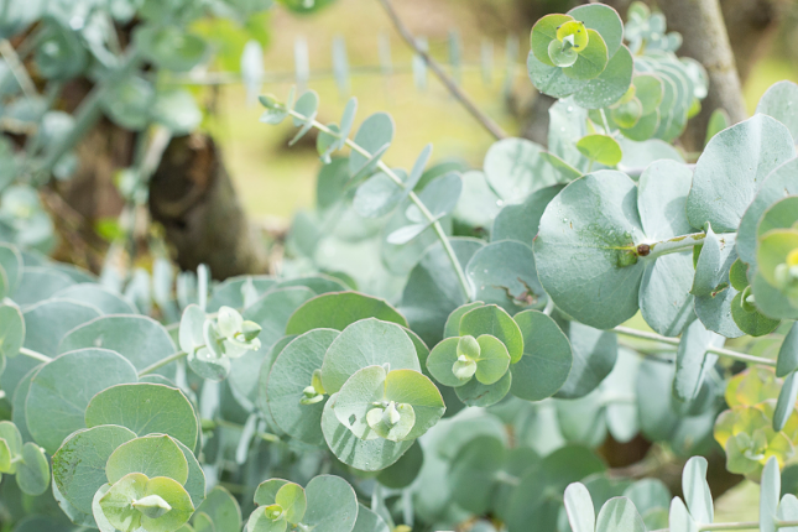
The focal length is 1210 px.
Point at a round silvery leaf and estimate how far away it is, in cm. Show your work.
Pixel: (593, 250)
Endpoints: (593, 173), (593, 326)
Apparent size = 326 − 173 = 153 px
Real size ≈ 4.7 cm
Depth = focal length × real size / apparent size = 1210 × 4.7 / 153 = 37.2 cm
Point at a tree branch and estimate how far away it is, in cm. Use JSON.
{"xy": [426, 53], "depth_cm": 57.5}
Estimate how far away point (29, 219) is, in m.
0.638
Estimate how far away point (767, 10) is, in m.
0.691
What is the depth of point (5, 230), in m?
0.635
